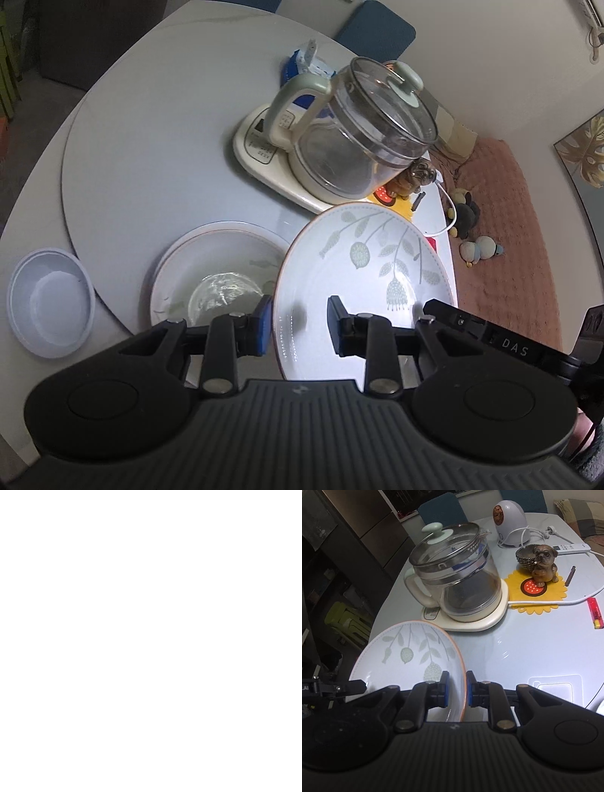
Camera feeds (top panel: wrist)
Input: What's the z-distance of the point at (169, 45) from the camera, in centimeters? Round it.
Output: 46 centimeters.
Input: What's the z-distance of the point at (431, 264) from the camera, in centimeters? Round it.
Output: 24 centimeters.
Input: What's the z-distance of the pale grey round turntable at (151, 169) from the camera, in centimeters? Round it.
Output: 34 centimeters.
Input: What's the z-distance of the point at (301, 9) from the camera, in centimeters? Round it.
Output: 117 centimeters.
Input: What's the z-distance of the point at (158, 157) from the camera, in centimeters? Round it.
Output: 36 centimeters.
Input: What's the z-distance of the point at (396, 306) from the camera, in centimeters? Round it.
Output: 22 centimeters.
